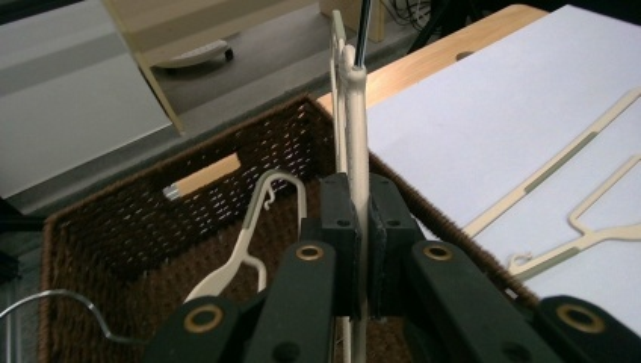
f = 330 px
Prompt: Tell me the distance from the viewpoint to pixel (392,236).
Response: I'd say 0.078 m.

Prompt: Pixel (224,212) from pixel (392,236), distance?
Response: That's roughly 0.317 m.

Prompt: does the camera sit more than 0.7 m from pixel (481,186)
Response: No

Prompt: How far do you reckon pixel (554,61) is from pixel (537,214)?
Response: ~0.322 m

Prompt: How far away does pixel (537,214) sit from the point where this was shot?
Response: Depth: 0.353 m.

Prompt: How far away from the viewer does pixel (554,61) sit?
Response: About 0.526 m.

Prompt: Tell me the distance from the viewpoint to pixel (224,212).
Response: Around 0.369 m.

